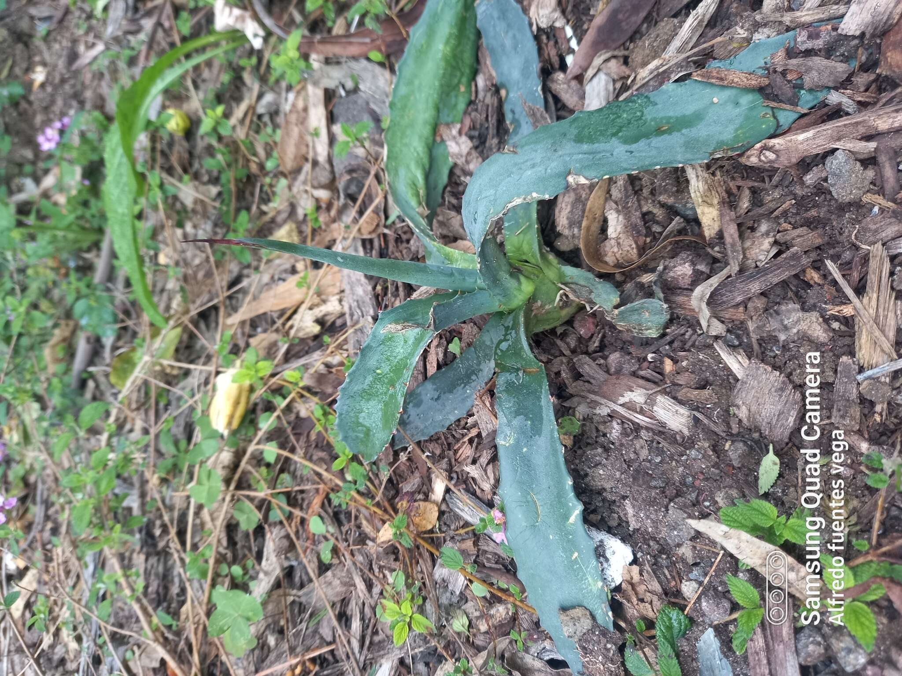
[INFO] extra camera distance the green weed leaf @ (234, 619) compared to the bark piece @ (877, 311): 99 mm.
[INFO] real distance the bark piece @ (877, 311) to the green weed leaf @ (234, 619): 385 mm.
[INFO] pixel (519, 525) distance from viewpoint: 333 mm.
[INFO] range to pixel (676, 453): 333 mm.
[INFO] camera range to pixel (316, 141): 490 mm.
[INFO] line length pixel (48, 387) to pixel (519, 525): 421 mm.
